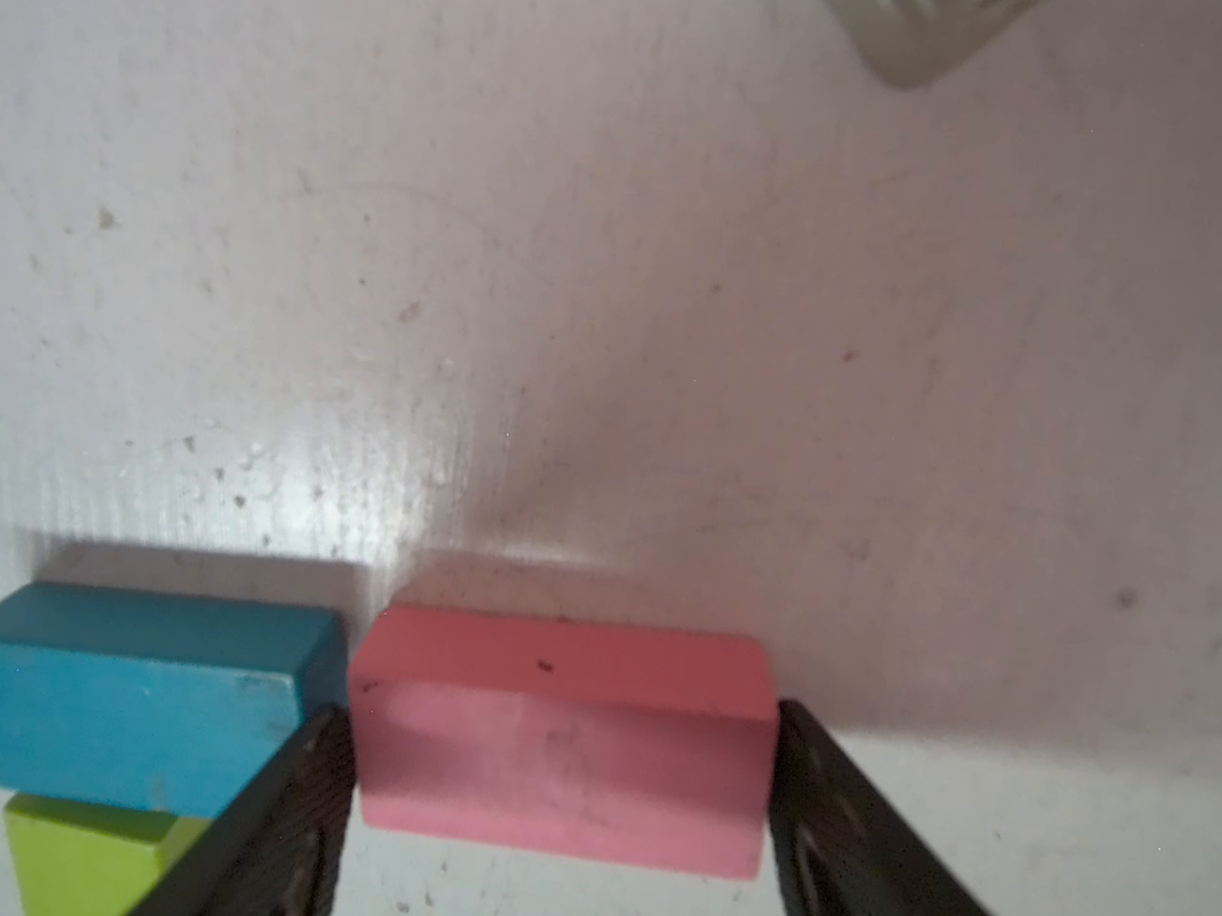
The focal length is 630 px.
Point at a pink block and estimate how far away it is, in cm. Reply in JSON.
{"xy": [554, 736], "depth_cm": 8.7}
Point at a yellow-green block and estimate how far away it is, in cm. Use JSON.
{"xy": [90, 854], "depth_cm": 11.2}
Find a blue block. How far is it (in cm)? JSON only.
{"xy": [134, 697], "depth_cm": 9.8}
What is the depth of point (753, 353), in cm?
8.5
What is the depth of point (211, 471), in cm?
10.1
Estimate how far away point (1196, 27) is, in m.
0.069
